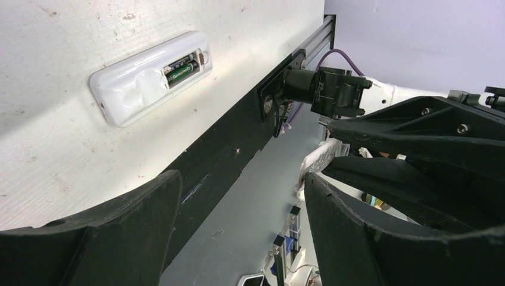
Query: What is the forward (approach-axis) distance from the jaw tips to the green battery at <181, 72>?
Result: Looks like 135 mm.
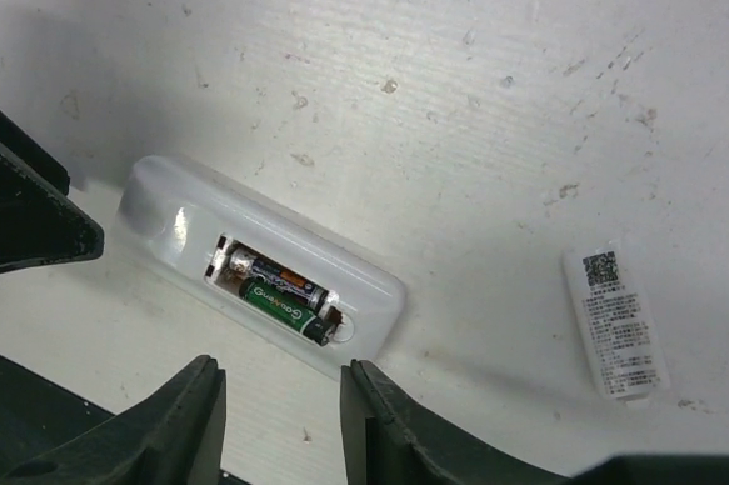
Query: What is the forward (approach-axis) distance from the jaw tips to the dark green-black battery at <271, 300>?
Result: Looks like 60 mm.
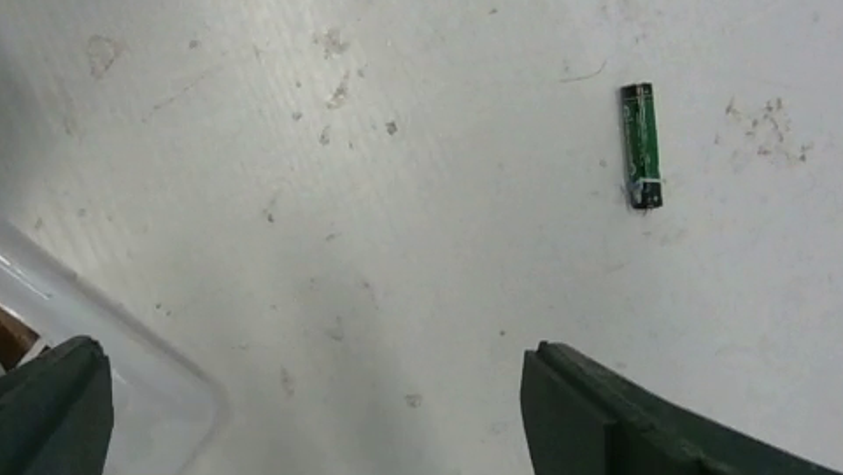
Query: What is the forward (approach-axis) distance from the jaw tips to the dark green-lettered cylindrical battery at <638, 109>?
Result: Looks like 122 mm.
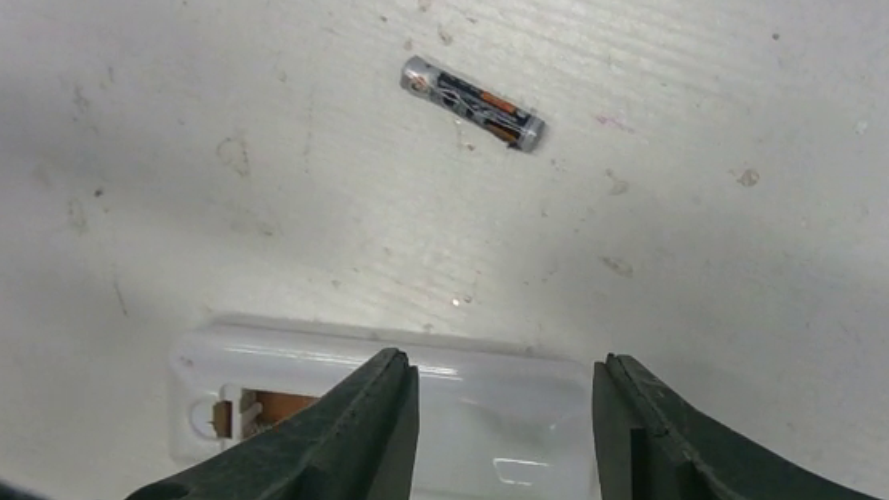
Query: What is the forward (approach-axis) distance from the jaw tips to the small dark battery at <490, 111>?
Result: Looks like 78 mm.
